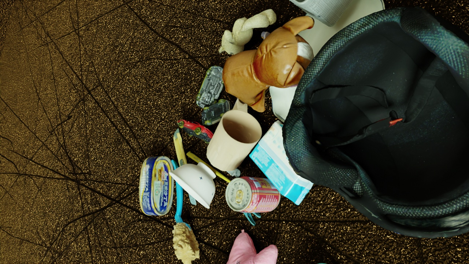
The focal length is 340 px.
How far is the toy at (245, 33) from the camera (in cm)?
72.0
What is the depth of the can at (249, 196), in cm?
63.6
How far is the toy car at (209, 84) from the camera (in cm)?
79.1
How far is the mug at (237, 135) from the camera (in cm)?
69.0
